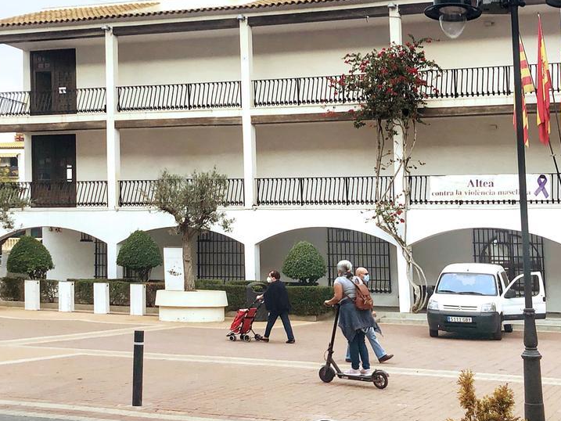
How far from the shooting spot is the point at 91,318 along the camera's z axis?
79.0ft

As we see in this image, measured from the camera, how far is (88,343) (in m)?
17.5

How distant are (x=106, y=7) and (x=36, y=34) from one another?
313 cm

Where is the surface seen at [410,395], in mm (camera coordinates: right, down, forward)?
(1731, 2466, 11098)

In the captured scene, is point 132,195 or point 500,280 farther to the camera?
point 132,195

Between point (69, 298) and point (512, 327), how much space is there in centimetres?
1349

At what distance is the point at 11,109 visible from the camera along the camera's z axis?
1149 inches

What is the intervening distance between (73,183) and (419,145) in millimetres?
12088

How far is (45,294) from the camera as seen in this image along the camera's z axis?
26949 millimetres

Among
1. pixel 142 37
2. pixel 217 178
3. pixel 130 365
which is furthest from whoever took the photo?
pixel 142 37

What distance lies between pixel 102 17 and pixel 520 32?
1348cm

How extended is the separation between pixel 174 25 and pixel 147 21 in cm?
91

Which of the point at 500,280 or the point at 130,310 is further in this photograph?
the point at 130,310

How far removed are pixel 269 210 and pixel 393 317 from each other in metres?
5.30

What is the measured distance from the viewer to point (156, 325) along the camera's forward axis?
21.9 meters

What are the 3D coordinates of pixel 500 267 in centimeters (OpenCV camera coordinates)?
(537, 139, 2017)

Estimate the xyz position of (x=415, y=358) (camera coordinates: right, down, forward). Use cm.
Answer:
(244, 269, 1510)

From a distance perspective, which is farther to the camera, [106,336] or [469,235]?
[469,235]

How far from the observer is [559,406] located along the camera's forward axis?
10270 millimetres

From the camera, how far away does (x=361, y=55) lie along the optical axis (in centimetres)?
2661

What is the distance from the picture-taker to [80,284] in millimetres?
26257

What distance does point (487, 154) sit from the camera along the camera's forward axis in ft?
84.1

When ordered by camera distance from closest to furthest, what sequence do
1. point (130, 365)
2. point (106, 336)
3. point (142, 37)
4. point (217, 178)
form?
point (130, 365) → point (106, 336) → point (217, 178) → point (142, 37)
